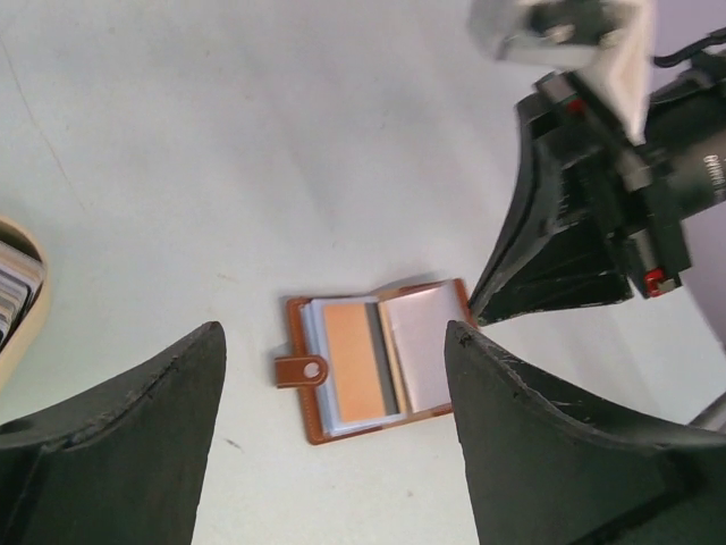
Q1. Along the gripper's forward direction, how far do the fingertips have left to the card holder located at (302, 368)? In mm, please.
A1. Close to 76 mm.

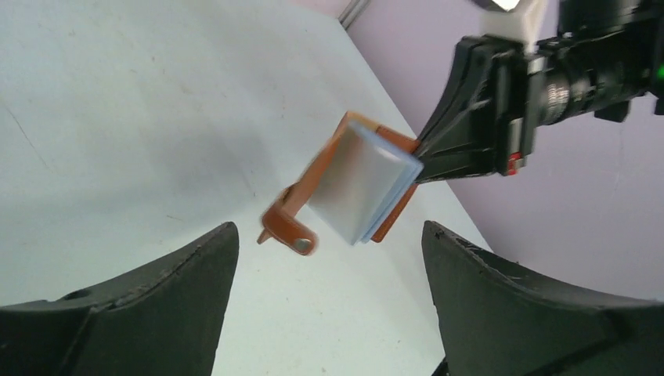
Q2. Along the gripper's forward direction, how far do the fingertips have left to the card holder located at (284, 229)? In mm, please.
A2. Close to 39 mm.

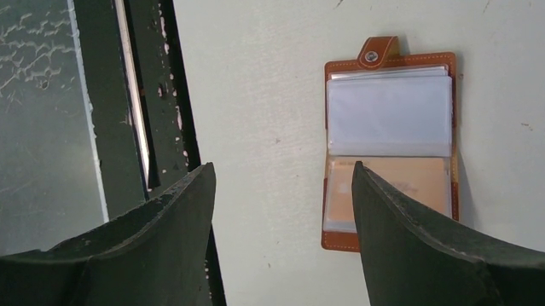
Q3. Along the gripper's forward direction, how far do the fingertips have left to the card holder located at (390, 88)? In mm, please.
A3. Close to 130 mm.

